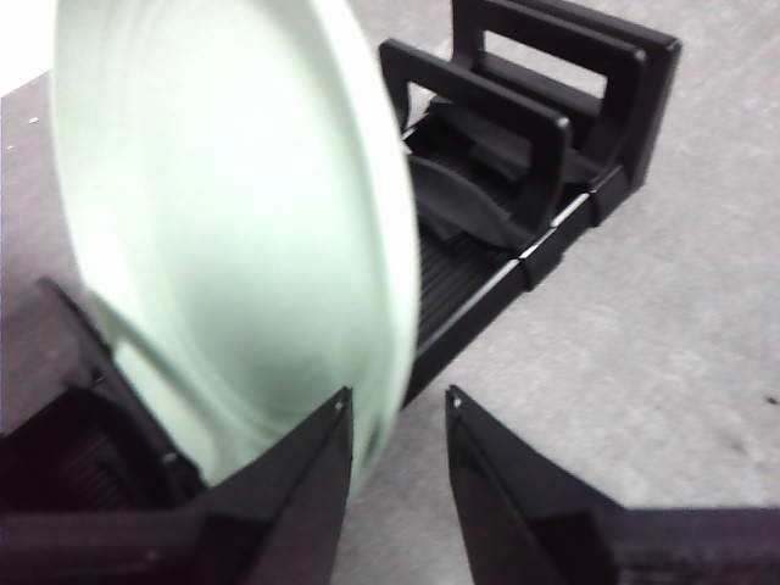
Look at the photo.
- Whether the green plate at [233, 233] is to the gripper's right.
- no
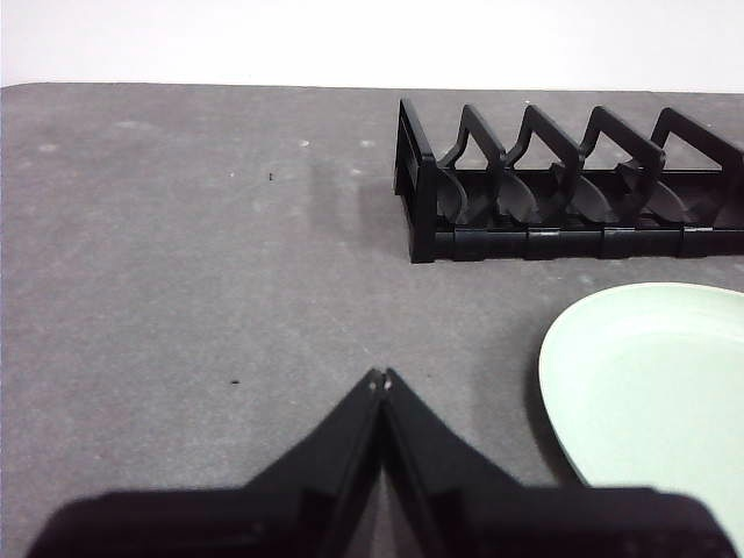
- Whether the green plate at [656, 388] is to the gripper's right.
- yes
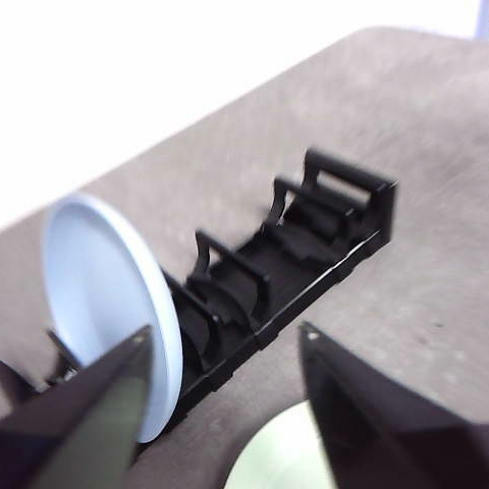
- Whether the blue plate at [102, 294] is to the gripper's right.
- no
